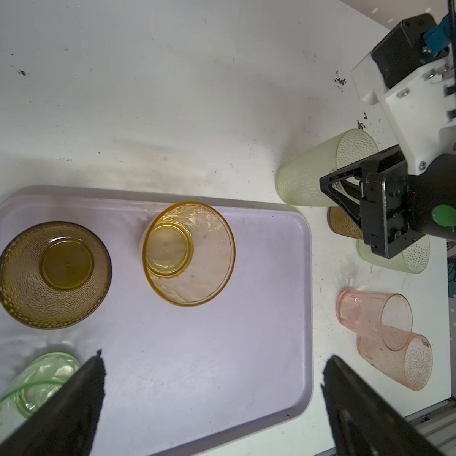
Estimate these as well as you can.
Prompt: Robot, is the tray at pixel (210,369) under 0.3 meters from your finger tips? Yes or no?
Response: yes

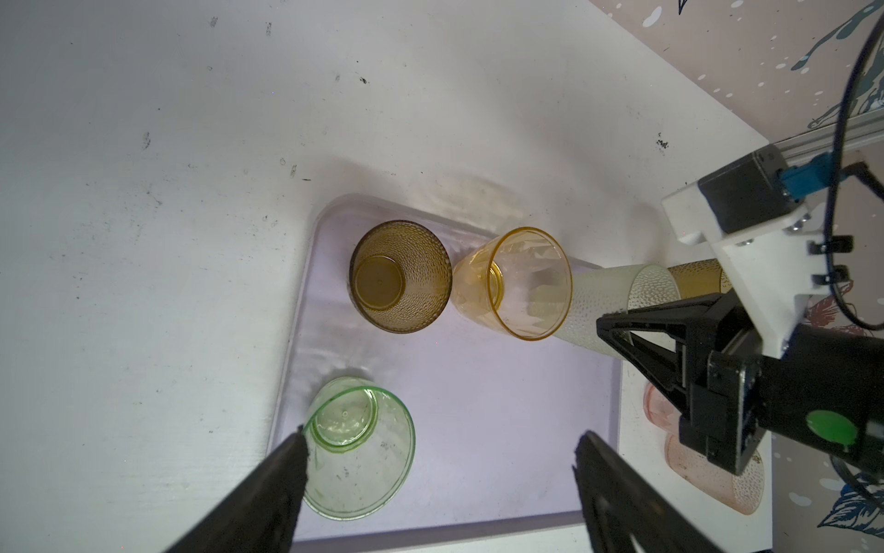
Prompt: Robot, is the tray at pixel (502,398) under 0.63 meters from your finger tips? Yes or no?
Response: yes

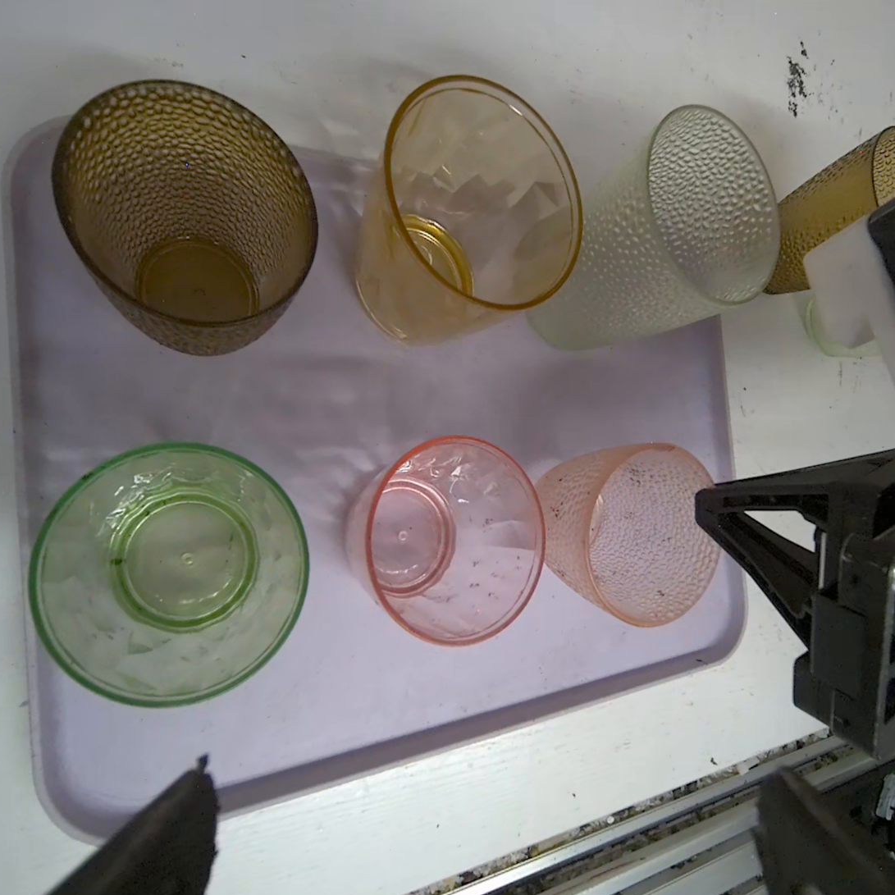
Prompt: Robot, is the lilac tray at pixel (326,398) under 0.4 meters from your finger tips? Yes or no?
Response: yes

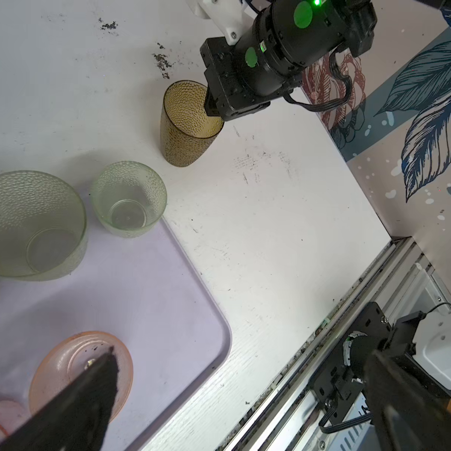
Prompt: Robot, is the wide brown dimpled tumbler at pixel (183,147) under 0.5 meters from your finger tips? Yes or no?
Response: yes

